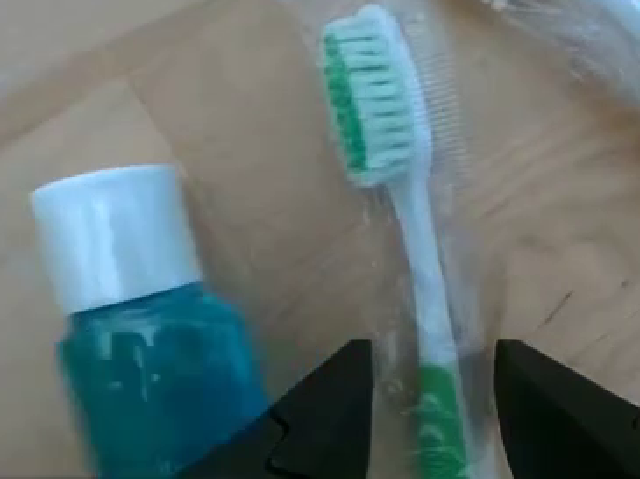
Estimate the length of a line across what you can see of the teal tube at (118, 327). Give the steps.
Real size ≈ 2.5 cm
Endpoints: (60, 342), (225, 301)
Size in pixels = √((225 - 60)² + (342 - 301)²) = 170 px
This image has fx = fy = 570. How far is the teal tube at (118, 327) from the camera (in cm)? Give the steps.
Depth = focal length · real size / size in pixels = 570 · 2.5 / 170 = 8.4 cm
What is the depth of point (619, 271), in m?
0.112
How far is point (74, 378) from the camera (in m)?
0.086
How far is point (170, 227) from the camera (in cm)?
9.3
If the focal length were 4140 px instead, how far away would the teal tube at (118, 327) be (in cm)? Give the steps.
Depth = focal length · real size / size in pixels = 4140 · 2.5 / 170 = 60.9 cm
